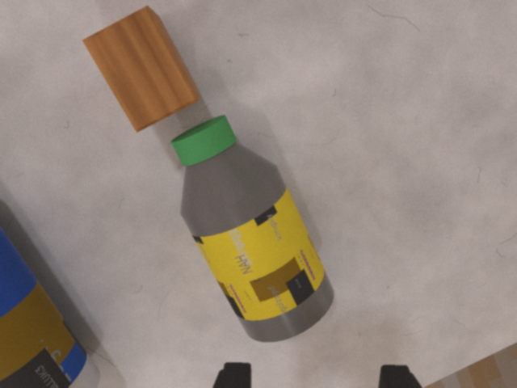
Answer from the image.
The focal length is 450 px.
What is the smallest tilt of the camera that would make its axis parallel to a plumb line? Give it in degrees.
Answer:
about 17°
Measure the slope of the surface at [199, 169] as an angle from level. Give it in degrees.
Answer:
about 42°
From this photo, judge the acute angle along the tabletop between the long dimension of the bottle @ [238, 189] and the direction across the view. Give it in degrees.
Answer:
about 65°
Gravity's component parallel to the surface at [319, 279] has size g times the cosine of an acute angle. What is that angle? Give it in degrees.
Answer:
about 34°
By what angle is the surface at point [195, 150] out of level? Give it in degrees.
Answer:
about 19°
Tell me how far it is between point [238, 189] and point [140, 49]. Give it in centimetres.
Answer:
about 7 cm
